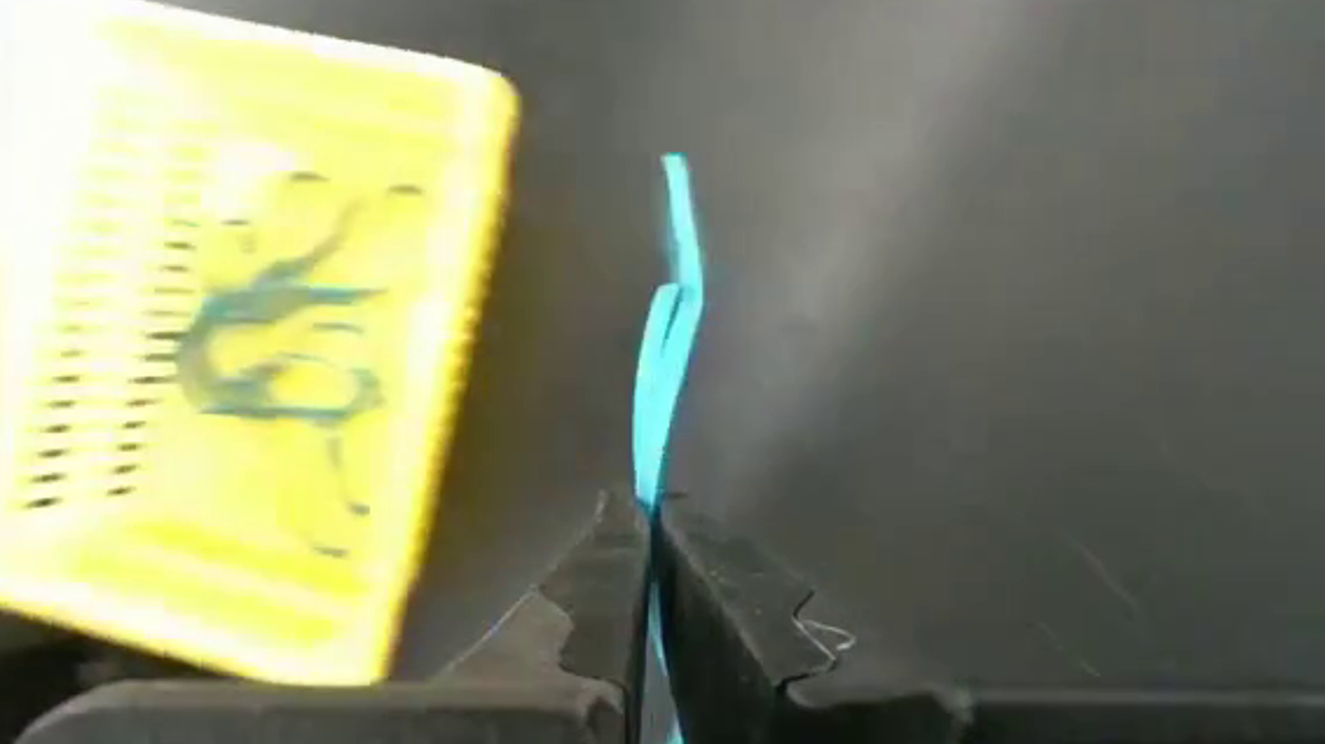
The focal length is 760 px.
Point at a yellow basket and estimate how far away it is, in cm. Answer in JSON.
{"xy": [244, 207], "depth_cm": 23.6}
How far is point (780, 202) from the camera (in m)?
0.226
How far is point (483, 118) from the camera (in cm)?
18.7
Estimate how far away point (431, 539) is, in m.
0.244
